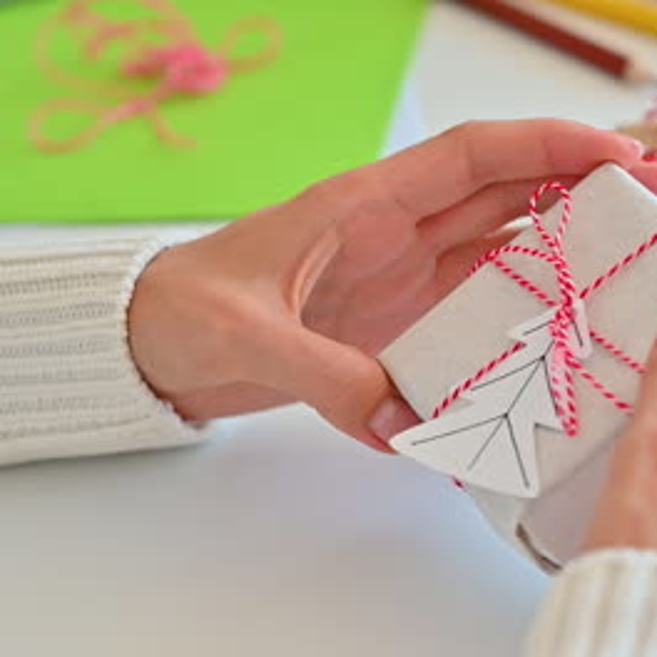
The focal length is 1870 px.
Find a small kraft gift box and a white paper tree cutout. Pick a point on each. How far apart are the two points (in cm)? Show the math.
Small kraft gift box: at (588, 354), depth ≈ 54.5 cm
White paper tree cutout: at (498, 416), depth ≈ 54.7 cm
Offset in the image plane ≈ 3.2 cm
Depth offset = 54.7 - 54.5 = 0.2 cm
Distance = √(offset in the image plane² + depth offset²) = √(3.2² + 0.2²) = 3.2 cm
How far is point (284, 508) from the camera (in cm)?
61.8
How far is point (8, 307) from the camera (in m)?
0.639
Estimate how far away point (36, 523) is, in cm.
62.2
